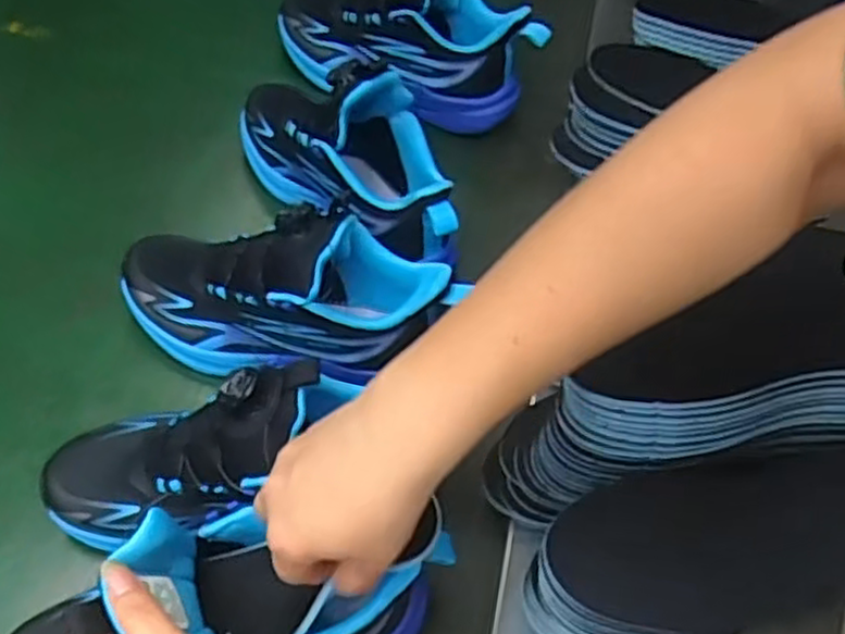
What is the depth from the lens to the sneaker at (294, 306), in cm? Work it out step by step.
Edges: (120, 279), (466, 290)
True span across the view ≈ 23.3 cm
Span in pixels = √((466 − 120)² + (290 − 279)²) = 346 px
Focal length ≈ 790 px
Distance from the camera = focal length × true span / span in pixels = 790 × 23.3 / 346 = 53.2 cm
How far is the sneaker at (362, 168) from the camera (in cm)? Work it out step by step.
Edges: (239, 122), (458, 215)
True span across the view ≈ 18.0 cm
Span in pixels = √((458 − 239)² + (215 − 122)²) = 238 px
Distance from the camera = focal length × true span / span in pixels = 790 × 18.0 / 238 = 59.7 cm
